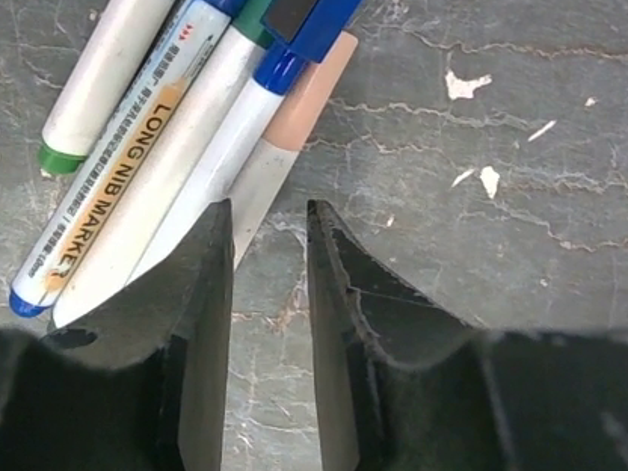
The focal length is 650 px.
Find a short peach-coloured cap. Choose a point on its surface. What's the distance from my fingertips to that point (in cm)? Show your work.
Where the fingertips would meet: at (270, 213), depth: about 15.0 cm
Short peach-coloured cap: at (292, 123), depth: about 15.1 cm
Ahead = object depth - fingertip depth = 15.1 - 15.0 = 0.1 cm
Right of the fingertips: about 0.5 cm
Down from the fingertips: about -2.1 cm
Straight-line distance = sqrt(ahead^2 + right^2 + down^2) = sqrt(0.1^2 + 0.5^2 + (-2.1)^2) = 2.2 cm
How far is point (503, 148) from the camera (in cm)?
16.0
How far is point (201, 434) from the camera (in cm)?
7.8
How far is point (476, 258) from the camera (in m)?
0.167
